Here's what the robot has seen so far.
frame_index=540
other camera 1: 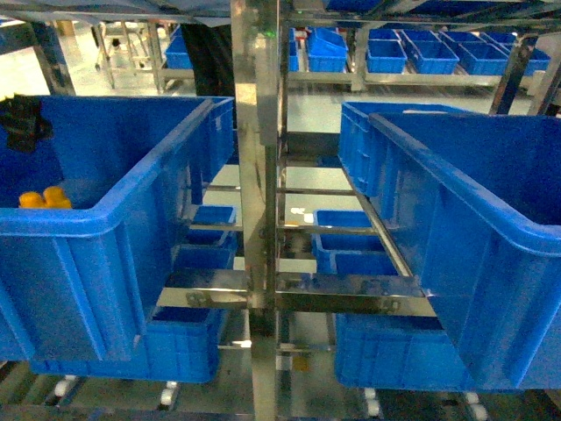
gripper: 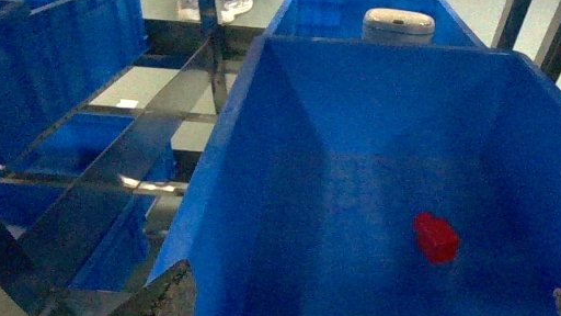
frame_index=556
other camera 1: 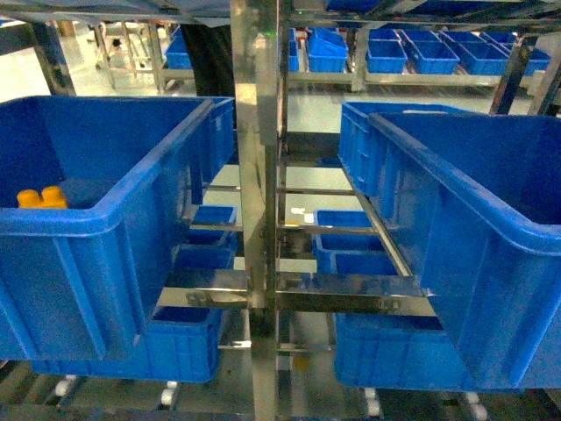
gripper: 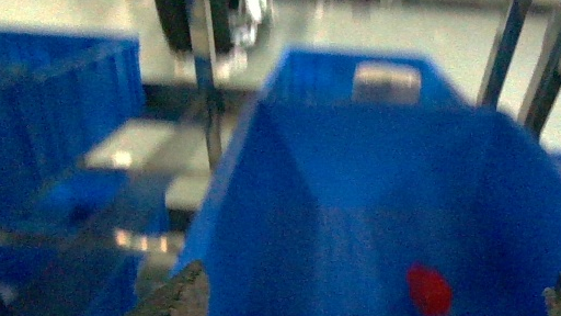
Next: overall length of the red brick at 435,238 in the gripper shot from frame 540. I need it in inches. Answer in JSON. {"estimate_in": 2.5}
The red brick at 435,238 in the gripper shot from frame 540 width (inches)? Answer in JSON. {"estimate_in": 1.8}
